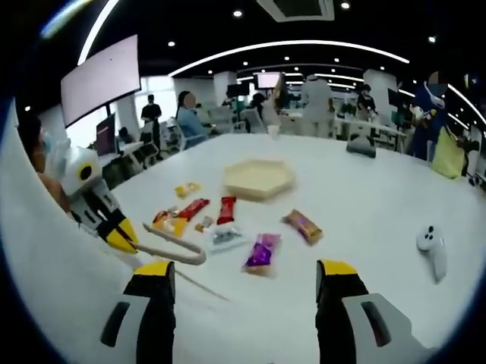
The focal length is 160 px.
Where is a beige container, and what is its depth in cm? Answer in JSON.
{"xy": [252, 180], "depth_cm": 47.7}
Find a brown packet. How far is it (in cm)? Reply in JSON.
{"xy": [307, 229], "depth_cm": 26.8}
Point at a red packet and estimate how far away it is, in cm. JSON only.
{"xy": [226, 211], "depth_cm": 33.8}
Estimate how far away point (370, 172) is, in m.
0.475
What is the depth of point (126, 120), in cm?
341.9
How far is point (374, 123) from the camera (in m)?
2.283
